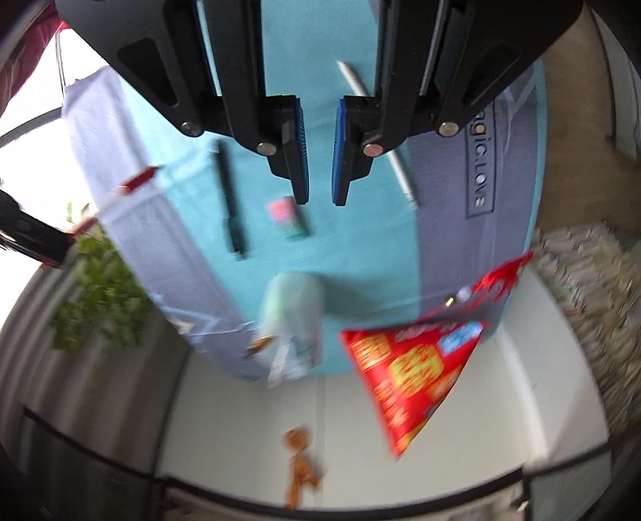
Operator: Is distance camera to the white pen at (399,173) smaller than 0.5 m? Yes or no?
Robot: yes
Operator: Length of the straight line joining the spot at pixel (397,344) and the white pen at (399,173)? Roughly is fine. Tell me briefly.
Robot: Close to 0.22 m.
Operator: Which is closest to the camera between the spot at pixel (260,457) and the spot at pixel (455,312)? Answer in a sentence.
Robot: The nearer one is the spot at pixel (455,312).
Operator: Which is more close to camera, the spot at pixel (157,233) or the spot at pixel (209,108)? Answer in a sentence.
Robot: The spot at pixel (209,108) is closer.
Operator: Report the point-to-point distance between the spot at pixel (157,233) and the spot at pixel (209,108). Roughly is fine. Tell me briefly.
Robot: Estimated: 0.26 m.
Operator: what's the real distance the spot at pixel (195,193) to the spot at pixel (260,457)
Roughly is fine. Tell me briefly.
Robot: Close to 0.65 m.
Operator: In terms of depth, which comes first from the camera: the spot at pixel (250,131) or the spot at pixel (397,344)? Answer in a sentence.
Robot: The spot at pixel (250,131) is nearer the lens.
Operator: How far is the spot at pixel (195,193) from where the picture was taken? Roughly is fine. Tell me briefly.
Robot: 0.23 m, roughly.
